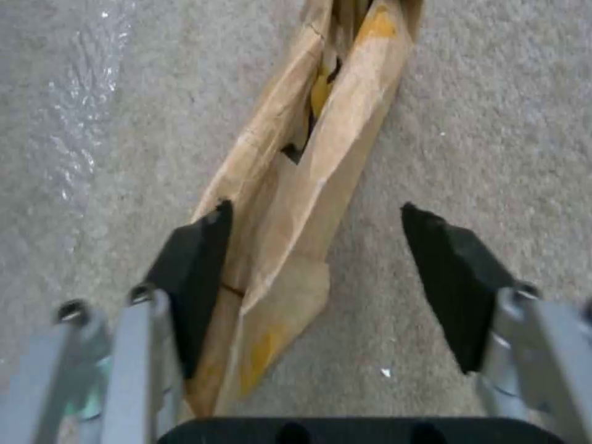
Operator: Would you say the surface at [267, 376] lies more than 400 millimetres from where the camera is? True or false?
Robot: False
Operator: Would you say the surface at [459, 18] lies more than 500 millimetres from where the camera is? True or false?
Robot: False
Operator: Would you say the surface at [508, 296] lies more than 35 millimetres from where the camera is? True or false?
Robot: True
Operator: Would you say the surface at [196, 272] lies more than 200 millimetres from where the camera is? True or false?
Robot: False
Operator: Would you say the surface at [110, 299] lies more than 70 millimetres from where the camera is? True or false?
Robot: True
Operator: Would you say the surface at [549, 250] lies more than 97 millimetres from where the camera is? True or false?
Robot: True
